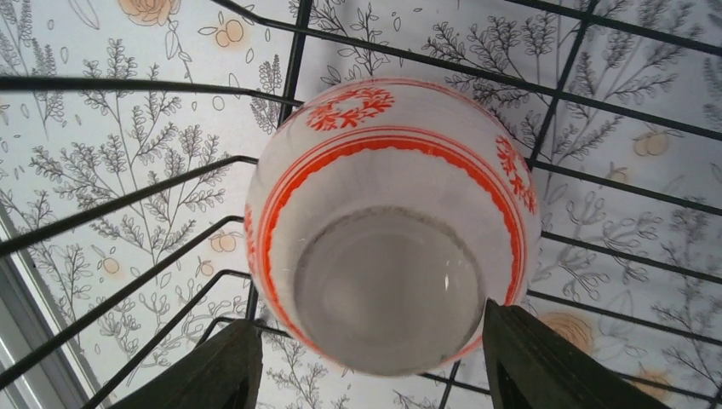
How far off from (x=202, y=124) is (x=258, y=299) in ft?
0.307

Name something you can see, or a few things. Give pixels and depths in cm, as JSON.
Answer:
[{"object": "red-patterned bowl", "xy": [384, 213], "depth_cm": 8.8}]

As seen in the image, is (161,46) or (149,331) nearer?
(161,46)

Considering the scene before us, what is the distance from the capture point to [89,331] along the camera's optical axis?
0.213 meters

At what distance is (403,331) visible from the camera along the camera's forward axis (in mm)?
93

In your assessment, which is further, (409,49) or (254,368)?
(409,49)

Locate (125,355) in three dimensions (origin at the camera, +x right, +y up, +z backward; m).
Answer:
(-0.141, -0.088, -0.216)

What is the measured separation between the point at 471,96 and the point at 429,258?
0.315 feet

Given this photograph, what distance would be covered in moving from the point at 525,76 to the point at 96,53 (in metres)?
0.193

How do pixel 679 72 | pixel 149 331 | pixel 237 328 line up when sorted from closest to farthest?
1. pixel 237 328
2. pixel 679 72
3. pixel 149 331

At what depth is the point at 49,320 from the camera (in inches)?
8.41

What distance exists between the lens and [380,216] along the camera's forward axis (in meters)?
0.088

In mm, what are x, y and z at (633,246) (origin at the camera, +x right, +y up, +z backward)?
(126, -18, -169)

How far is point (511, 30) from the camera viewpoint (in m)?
0.149

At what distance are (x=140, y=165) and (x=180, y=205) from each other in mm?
28

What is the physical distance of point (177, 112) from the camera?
0.172 m

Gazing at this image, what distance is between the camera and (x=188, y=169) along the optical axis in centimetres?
17.9

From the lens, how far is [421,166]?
92 mm
